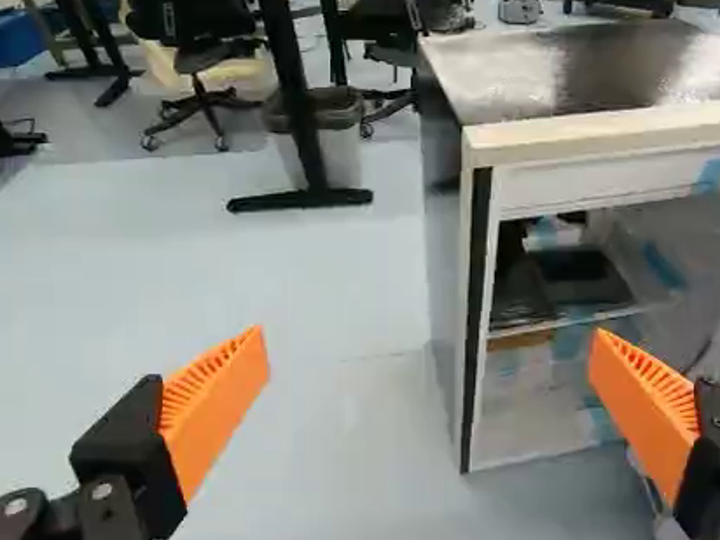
the boxy dark-topped fridge at [605, 70] range from camera: 1.5 feet
larger camera distance point [582, 170] or point [710, 222]: Point [710, 222]
farther object (point [308, 28] | point [373, 121]): Point [308, 28]
Euclidean distance point [249, 231] to the boxy dark-topped fridge at [605, 70]: 4.4 feet
distance from point [582, 170] to point [156, 193]: 6.0 feet
point [51, 427] ↔ point [308, 28] distance: 11.5 feet
line length point [710, 222] to point [373, 121]: 5.7 feet
more distant of point [156, 193] / point [249, 231]: Point [156, 193]
